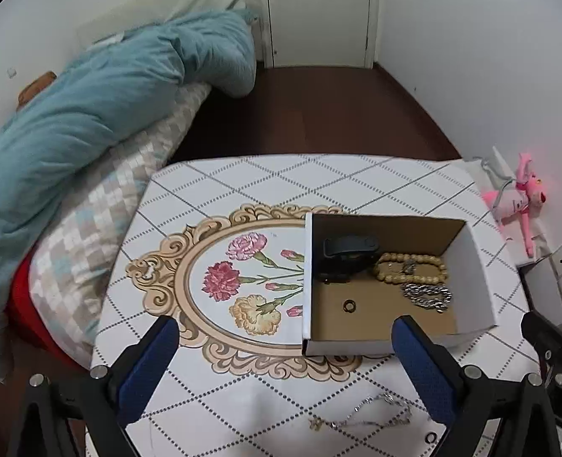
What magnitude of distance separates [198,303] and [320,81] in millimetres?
1829

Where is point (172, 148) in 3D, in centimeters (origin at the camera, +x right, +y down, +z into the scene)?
(-23.6, -17.7, 51.3)

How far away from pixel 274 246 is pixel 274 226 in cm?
3.0

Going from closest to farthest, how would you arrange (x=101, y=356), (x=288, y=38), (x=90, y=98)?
(x=101, y=356) < (x=90, y=98) < (x=288, y=38)

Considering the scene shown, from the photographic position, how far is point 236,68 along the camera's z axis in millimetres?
792

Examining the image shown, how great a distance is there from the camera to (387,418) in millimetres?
180

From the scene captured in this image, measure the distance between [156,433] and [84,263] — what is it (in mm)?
248

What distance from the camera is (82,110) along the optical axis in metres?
0.305

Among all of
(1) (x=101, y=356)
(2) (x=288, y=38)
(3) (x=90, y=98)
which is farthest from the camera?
(2) (x=288, y=38)

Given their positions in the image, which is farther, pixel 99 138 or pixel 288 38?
pixel 288 38

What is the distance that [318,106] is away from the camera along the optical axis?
1395mm

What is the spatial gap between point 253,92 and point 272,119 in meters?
0.438

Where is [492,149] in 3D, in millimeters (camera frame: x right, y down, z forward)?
(754, -295, 666)

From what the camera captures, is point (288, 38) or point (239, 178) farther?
point (288, 38)

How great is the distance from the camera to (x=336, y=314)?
0.816ft

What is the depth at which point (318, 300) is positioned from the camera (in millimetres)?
259

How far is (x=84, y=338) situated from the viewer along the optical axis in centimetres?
25.3

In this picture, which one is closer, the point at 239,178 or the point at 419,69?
the point at 239,178

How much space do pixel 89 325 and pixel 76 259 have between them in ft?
0.309

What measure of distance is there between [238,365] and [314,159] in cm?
31.2

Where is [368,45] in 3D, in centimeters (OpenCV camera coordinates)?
(72.4, -154.3, 168.1)

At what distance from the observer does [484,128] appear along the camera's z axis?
75.5cm

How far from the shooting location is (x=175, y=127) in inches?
21.03
